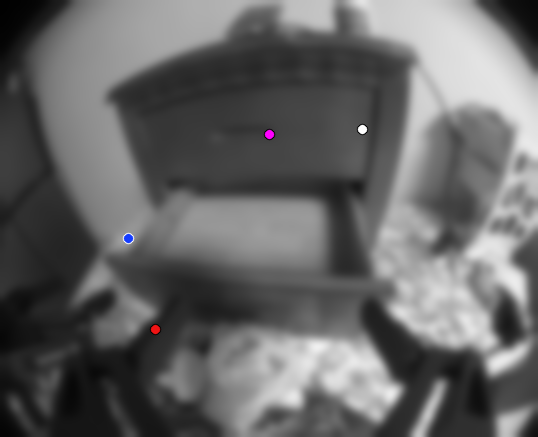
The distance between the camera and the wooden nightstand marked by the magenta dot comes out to 0.277 m.
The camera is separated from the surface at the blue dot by 0.675 m.
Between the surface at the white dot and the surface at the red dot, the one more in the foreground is the surface at the red dot.
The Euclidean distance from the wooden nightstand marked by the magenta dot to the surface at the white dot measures 0.136 m.
